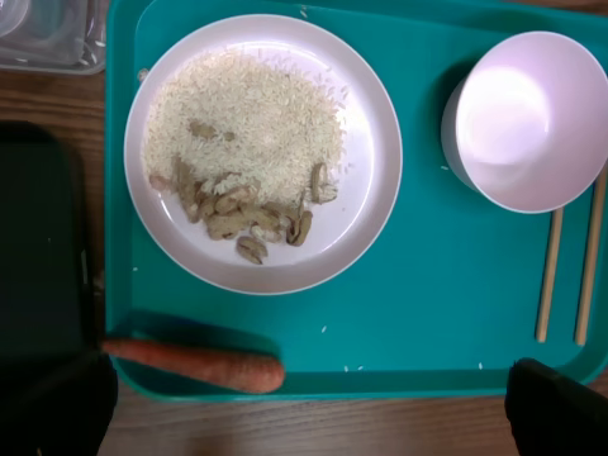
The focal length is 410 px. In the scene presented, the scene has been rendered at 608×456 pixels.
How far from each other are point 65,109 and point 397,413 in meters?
0.341

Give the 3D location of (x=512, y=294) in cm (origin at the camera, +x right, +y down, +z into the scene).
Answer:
(17.4, 5.5, 33.7)

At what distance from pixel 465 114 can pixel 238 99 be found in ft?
0.540

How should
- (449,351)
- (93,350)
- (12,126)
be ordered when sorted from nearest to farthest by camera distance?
1. (12,126)
2. (93,350)
3. (449,351)

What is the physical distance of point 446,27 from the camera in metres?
0.298

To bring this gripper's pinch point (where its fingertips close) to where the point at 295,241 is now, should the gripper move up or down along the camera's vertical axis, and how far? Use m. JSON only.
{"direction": "up", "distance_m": 0.025}

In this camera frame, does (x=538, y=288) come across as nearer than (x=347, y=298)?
No

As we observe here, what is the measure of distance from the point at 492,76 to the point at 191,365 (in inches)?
11.65

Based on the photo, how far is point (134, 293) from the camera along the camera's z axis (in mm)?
296

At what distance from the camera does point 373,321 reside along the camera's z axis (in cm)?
32.4

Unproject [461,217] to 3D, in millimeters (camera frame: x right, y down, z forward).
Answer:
(124, -8, 321)

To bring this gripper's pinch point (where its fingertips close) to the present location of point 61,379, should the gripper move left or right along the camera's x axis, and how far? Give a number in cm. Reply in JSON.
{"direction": "left", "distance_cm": 4.6}

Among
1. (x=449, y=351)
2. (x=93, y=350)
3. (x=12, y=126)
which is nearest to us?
(x=12, y=126)

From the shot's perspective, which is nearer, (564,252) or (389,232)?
(389,232)

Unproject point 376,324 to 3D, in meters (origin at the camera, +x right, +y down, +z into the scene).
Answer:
(0.058, 0.077, 0.325)

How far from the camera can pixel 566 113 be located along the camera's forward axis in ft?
0.973

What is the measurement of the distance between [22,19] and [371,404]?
1.102 feet

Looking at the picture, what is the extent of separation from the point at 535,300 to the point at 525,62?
7.52 inches

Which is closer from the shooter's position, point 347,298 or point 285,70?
point 285,70

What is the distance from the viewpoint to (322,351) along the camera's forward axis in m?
0.322

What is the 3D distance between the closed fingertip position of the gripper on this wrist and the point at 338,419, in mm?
273

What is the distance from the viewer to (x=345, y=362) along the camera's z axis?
0.326 meters

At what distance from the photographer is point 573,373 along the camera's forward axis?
13.75 inches

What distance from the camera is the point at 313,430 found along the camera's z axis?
0.335m

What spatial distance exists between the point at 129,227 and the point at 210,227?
0.190 ft

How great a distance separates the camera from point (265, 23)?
0.266m

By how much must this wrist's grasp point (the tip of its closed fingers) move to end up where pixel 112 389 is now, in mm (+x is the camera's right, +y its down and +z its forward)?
(-46, 3, 1)
